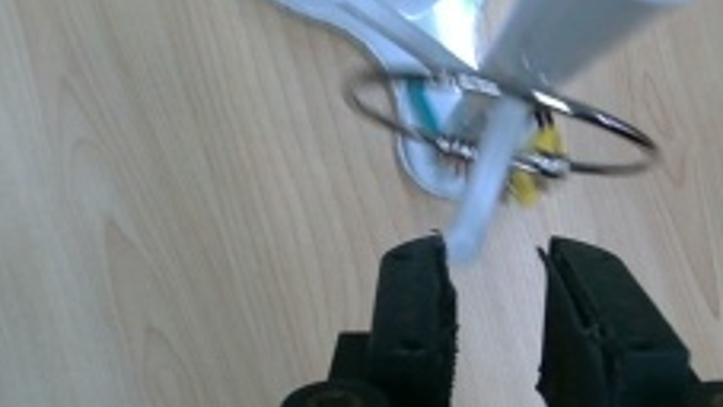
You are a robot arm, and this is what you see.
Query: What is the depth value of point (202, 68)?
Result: 354 mm.
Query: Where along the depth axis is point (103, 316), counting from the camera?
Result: 350 mm.
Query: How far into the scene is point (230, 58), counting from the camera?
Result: 353 mm.
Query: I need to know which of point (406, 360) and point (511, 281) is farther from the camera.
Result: Point (511, 281).
